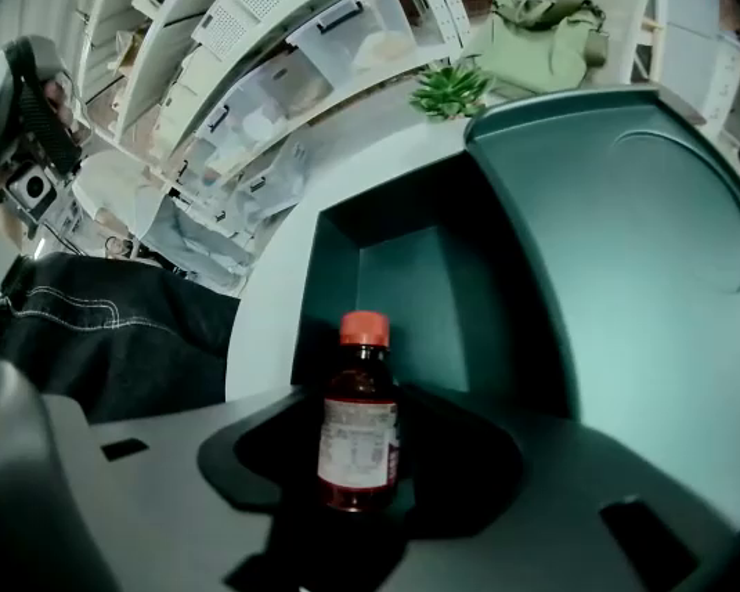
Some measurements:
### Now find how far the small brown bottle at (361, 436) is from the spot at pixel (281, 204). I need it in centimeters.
154.9 cm.

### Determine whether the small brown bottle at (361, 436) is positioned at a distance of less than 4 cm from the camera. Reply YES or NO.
NO.

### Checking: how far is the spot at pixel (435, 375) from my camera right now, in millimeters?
125 mm.

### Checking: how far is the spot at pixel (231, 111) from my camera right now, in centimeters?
60.6 cm.

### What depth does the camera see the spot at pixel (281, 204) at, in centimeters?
131.6 cm.

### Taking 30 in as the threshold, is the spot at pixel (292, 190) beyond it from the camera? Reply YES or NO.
YES.

